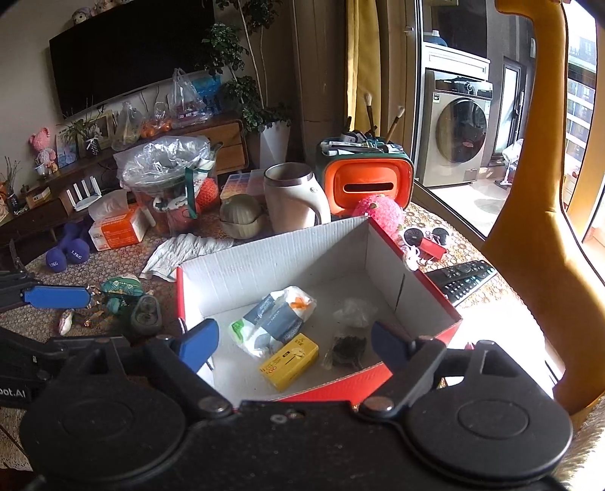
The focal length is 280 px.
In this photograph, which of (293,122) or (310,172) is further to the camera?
(293,122)

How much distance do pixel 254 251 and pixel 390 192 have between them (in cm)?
31.3

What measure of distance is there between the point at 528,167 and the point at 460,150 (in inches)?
49.91

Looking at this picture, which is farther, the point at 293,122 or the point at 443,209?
the point at 293,122

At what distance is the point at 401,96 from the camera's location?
4.289 feet

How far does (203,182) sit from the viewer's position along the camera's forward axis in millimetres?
560

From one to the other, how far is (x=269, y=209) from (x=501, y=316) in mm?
445

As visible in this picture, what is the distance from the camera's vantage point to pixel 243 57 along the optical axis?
138.2 centimetres

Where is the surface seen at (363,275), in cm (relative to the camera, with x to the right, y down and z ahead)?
(10.6, 2.9, 44.7)

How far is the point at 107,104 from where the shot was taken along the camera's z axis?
1.392 m

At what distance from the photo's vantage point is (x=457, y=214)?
1.291 m

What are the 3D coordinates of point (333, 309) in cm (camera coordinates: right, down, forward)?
(5.2, 7.5, 40.2)

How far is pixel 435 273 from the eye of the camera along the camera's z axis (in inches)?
16.05

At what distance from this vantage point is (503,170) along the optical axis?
1855mm

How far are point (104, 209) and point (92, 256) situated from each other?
4.79 inches

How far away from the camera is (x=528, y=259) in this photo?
0.604 m

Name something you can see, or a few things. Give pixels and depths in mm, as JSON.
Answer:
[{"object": "box", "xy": [264, 260], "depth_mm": 383}, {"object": "packet", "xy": [272, 320], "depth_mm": 340}]

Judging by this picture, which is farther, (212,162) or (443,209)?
(443,209)
